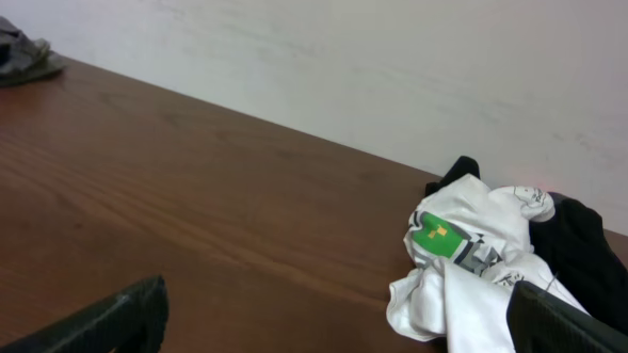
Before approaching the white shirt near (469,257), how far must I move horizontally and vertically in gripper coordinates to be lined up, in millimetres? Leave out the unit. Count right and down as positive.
[132, 146]
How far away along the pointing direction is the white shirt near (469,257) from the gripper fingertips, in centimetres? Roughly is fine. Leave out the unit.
21
